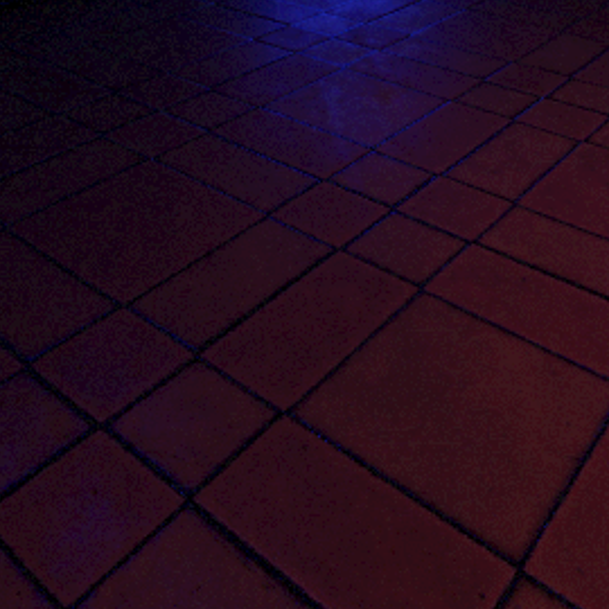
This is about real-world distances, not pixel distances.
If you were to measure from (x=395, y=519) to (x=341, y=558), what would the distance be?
0.21 metres

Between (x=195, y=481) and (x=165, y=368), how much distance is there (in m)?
0.52

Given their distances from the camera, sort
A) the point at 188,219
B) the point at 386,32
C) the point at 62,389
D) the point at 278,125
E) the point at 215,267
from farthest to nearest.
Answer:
1. the point at 386,32
2. the point at 278,125
3. the point at 188,219
4. the point at 215,267
5. the point at 62,389

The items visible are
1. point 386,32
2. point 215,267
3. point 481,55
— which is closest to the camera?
point 215,267

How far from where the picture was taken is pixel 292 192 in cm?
369

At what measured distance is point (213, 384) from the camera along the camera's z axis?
2.69 meters

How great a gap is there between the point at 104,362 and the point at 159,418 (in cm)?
37

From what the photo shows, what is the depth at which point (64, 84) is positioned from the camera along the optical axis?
4.73 m

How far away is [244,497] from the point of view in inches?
91.9

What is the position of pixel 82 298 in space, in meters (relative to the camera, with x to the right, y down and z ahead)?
(-0.93, -0.04, 3.05)

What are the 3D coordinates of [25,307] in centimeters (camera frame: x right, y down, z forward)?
(-114, -1, 301)

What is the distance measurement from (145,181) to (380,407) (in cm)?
190

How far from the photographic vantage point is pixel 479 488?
2356 mm

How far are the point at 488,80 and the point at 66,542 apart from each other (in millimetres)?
3948

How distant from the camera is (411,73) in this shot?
4.90m

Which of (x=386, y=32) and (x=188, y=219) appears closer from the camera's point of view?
(x=188, y=219)

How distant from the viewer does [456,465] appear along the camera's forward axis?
2420 millimetres

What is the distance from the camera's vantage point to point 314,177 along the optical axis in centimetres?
381

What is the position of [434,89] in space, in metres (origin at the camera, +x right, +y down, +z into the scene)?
(0.87, -1.47, 4.69)

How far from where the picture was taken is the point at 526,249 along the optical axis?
3.31 metres

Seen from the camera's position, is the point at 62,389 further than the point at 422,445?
Yes

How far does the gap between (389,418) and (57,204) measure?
205 cm

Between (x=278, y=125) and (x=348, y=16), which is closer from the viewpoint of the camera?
(x=278, y=125)
